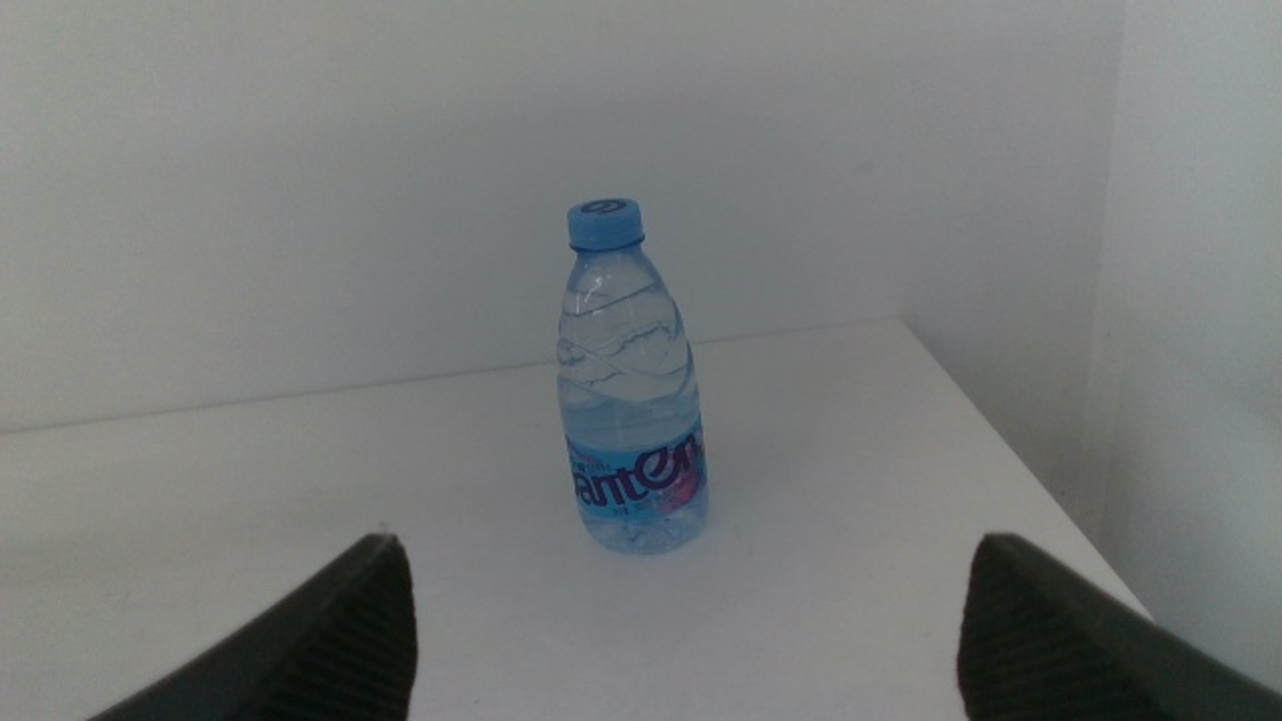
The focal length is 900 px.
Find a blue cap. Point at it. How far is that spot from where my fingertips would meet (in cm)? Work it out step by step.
Where the fingertips would meet: pixel (691, 600), depth ~ 11.9 cm
Blue cap: pixel (603, 219), depth ~ 37.5 cm
Ahead = object depth - fingertip depth = 37.5 - 11.9 = 25.6 cm
Right of the fingertips ~ -2.2 cm
Down from the fingertips ~ -8.9 cm
Straight-line distance = sqrt(ahead**2 + right**2 + down**2) = sqrt(25.6**2 + (-2.2)**2 + (-8.9)**2) = 27.2 cm
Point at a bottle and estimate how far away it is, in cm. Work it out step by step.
Position in the image: (625, 381)
Opposite edges: (598, 200), (652, 552)
Span in the image = sqrt((652 - 598)**2 + (552 - 200)**2) = 356 px
True span ~ 16.7 cm
Depth = focal length * true span / span in the image = 900 * 16.7 / 356 = 42.2 cm
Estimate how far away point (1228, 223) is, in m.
0.50
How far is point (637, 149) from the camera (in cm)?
59.8
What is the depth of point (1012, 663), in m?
0.10
